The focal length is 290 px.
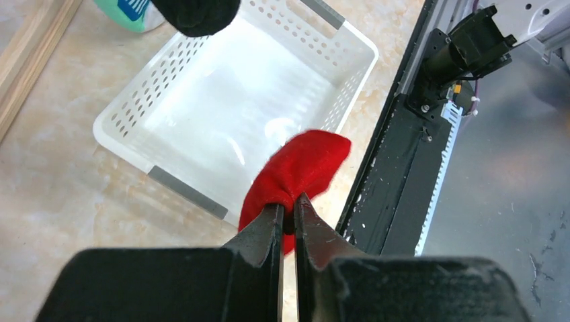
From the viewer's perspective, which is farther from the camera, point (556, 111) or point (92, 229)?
point (556, 111)

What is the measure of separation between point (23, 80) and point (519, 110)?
80.5cm

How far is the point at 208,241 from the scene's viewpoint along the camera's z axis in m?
0.344

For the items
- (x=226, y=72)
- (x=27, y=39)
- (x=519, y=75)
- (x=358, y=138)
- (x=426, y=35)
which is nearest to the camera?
(x=27, y=39)

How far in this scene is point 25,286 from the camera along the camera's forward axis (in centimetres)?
27.9

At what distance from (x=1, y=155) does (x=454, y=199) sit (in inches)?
23.74

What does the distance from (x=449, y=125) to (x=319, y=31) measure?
0.290 metres

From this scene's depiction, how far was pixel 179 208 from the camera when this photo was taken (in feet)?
1.120

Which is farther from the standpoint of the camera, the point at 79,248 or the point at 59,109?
the point at 59,109

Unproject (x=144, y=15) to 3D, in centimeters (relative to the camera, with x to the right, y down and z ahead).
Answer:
(-17.3, -17.3, 34.2)

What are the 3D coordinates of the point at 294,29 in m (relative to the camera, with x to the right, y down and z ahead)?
(0.007, -0.190, 0.417)

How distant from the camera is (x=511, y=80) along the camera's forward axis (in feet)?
1.982

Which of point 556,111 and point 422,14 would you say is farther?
point 556,111

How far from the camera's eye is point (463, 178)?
496 millimetres

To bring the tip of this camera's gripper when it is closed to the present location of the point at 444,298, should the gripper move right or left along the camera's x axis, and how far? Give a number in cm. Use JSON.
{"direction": "right", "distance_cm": 1.6}

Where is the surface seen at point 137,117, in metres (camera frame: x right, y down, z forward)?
(-0.170, -0.049, 0.322)

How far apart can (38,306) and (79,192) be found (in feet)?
0.369

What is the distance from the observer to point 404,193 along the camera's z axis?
446 mm

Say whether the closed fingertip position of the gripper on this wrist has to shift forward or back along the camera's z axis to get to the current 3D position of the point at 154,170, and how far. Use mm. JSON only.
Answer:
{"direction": "forward", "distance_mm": 115}

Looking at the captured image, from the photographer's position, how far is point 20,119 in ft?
1.013

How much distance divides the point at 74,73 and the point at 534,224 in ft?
2.489

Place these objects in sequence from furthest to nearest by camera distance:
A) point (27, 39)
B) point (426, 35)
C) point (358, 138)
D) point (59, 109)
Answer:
point (426, 35), point (358, 138), point (59, 109), point (27, 39)

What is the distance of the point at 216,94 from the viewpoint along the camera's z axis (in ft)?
1.266

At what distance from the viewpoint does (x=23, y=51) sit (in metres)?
0.288

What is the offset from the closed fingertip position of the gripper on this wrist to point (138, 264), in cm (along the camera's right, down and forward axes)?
(-1.7, -0.7, -11.6)

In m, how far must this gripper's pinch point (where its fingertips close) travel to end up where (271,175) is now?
0.031

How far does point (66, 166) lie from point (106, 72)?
0.393 ft
